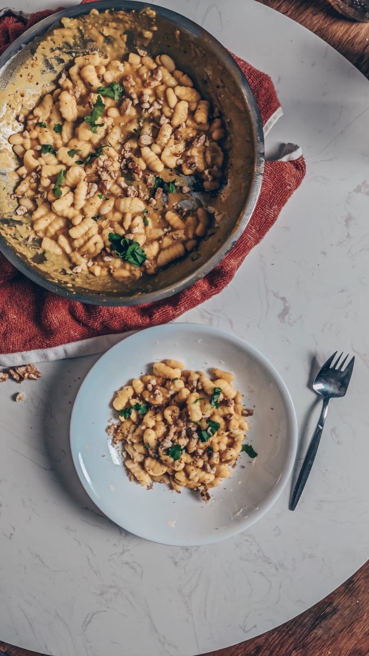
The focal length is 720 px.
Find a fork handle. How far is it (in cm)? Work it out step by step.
Position in the image: (309, 457)
Endpoints: (291, 510), (329, 399)
Span in pixels = √((329 - 291)² + (510 - 399)²) = 117 px
True span ≈ 12.3 cm
Distance from the camera = focal length · true span / span in pixels = 720 · 12.3 / 117 = 75.7 cm
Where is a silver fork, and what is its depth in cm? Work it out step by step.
Position in the image: (327, 392)
Endpoints: (292, 510), (342, 354)
Span in pixels = √((342 - 292)² + (510 - 354)²) = 164 px
True span ≈ 17.4 cm
Distance from the camera = focal length · true span / span in pixels = 720 · 17.4 / 164 = 76.4 cm
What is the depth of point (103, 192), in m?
0.73
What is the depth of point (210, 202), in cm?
73.0
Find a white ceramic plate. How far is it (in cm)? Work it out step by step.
Position in the image: (167, 502)
Endpoints: (72, 426), (294, 451)
Span in pixels = √((294 - 72)² + (451 - 426)²) = 223 px
True span ≈ 23.5 cm
Distance from the camera = focal length · true span / span in pixels = 720 · 23.5 / 223 = 75.9 cm
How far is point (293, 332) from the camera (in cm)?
76.8
